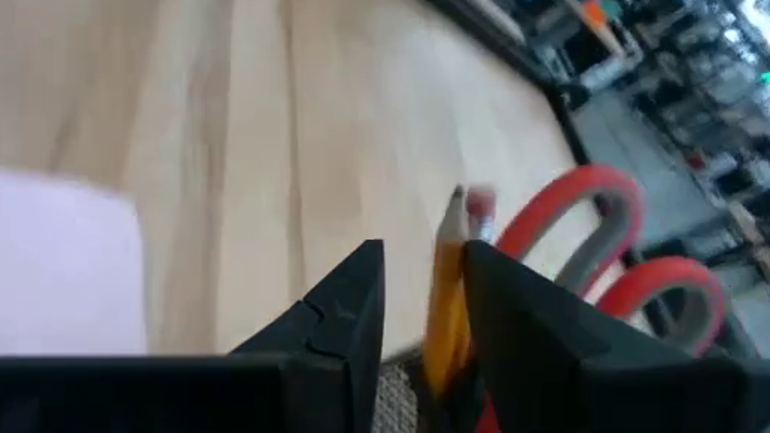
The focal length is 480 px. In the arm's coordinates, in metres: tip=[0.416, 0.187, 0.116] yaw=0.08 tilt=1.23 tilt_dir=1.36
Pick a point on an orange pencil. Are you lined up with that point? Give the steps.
Orange pencil: at (449, 299)
Spot straight below the gripper: (196, 399)
Error right in the image ≈ 0.010 m
Error up in the image ≈ -0.006 m (measured parallel to the ground, though from here the point appears above the landing spot)
Image right, in the arm's axes = (cos(yaw), sin(yaw)) = (cos(0.08), sin(0.08)) = (0.997, 0.080)
Image up, in the arm's axes = (-sin(yaw), cos(yaw)) = (-0.080, 0.997)
Move = error right × image right + error up × image up = 0.010 × (0.997, 0.080) + (-0.006) × (-0.080, 0.997) = (0.010, -0.005) m
New position = tip + move = (0.416, 0.187) + (0.010, -0.005) = (0.426, 0.182) m
Length of the move = √(0.010² + (-0.005)²) = 0.011 m
Lined up (within 0.02 m)? 0.011 < 0.02, so yes
